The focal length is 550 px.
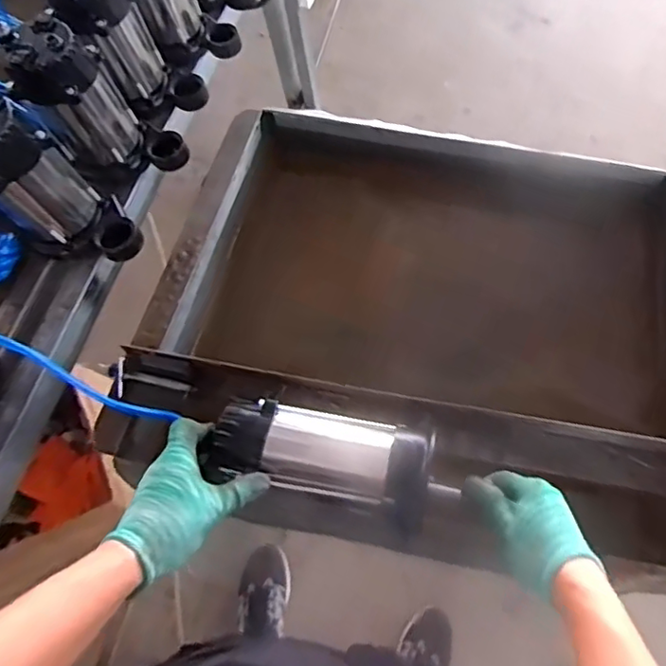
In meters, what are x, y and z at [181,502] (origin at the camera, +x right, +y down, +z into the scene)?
(-0.131, 0.144, 0.578)

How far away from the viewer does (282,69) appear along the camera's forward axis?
5.196 feet

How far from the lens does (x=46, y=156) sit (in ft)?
2.353

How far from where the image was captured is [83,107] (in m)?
0.733

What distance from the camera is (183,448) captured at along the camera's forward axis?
2.024 feet

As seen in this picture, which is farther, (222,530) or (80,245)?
(222,530)

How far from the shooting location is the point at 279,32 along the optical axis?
4.798 feet

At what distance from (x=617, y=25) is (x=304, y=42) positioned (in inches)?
54.13

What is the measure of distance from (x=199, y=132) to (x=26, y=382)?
4.083ft

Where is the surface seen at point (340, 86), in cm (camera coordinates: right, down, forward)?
(2.5, -87.5, 184.1)

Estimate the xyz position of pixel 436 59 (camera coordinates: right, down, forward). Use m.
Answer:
(0.382, -1.025, 1.879)

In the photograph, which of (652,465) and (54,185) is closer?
(652,465)

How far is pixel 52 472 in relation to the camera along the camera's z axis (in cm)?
156.7

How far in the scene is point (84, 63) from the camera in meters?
0.699

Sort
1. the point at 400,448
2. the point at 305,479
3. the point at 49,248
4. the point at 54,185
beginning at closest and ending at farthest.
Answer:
the point at 400,448 → the point at 305,479 → the point at 54,185 → the point at 49,248

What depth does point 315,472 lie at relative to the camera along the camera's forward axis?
0.633m

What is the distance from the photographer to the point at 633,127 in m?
1.776

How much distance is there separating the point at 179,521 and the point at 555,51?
82.11 inches

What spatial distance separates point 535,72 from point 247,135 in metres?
1.508

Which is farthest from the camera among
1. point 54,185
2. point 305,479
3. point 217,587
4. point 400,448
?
point 217,587

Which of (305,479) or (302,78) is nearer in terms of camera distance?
(305,479)

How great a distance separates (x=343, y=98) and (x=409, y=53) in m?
0.324

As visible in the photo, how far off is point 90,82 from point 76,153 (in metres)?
0.150
